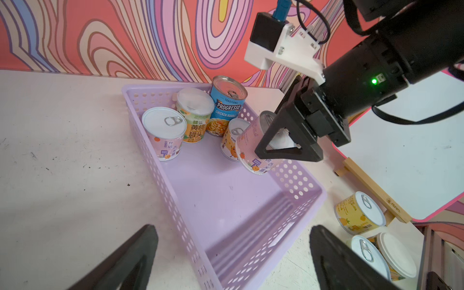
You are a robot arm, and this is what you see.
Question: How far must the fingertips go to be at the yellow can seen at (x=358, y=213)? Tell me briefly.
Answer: approx 38.6 cm

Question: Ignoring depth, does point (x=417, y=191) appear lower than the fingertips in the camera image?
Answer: No.

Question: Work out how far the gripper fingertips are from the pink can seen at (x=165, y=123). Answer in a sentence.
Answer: I'd put it at 24.0 cm.

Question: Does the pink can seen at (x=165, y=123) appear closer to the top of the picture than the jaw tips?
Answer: Yes.

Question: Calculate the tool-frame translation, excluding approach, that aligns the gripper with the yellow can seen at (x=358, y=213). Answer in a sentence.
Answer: It's 27.3 cm to the right and 20.0 cm down.

